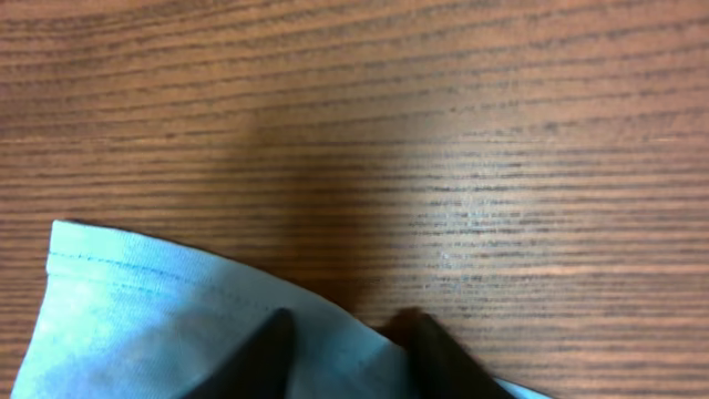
By my estimate, point (348, 150) is 10.2 centimeters from the camera.
Along the camera's viewing axis, point (524, 92) is 10.0 centimeters out.
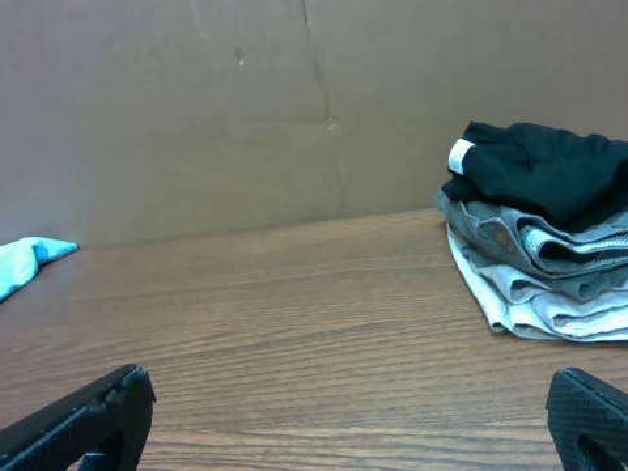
By my estimate, point (56, 327) is 53.8 centimeters from the camera.
Along the camera's viewing axis, point (366, 202) is 63.7 centimeters out.
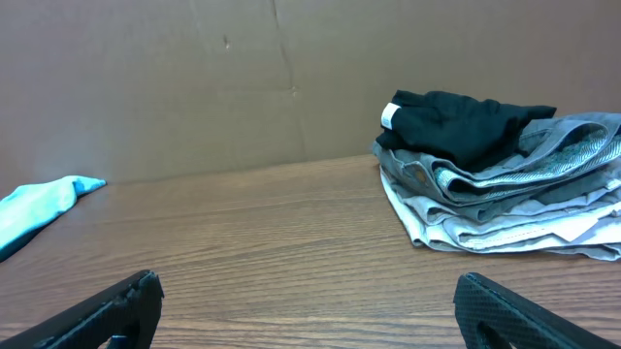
By my estimate, point (182, 28) is 56.4 centimeters from the camera.
Along the camera's viewing axis, point (181, 66) is 59.4 centimeters out.
